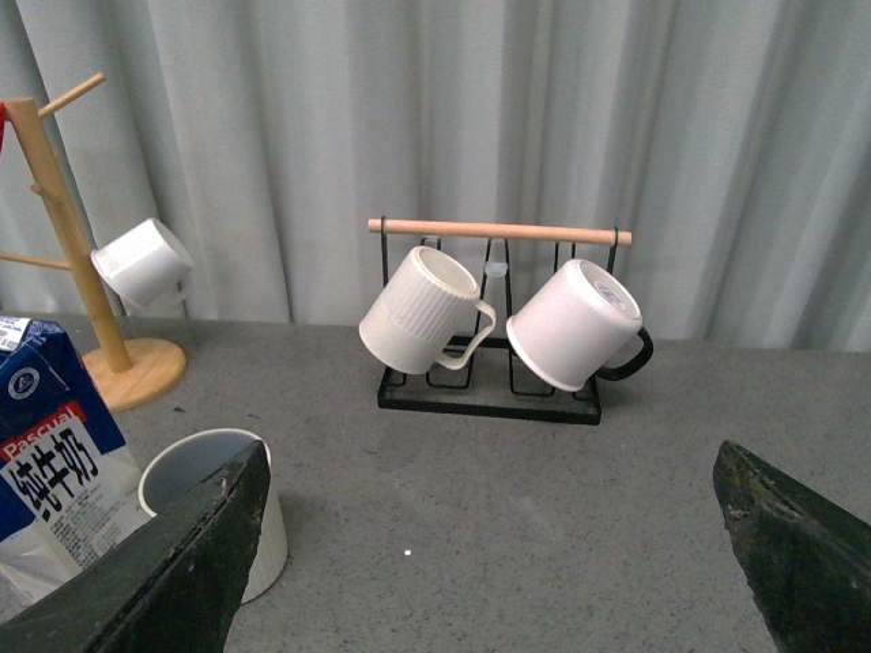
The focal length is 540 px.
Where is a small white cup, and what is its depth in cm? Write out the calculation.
Location: (143, 264)
Edge pixels: (113, 288), (184, 248)
Apparent size = sqrt((184 - 113)**2 + (288 - 248)**2) = 81 px
True size ~ 7.9 cm
Depth = focal length * true size / apparent size = 540 * 7.9 / 81 = 52.7 cm
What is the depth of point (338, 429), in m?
0.532
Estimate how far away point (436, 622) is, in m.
0.363
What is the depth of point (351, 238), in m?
0.645
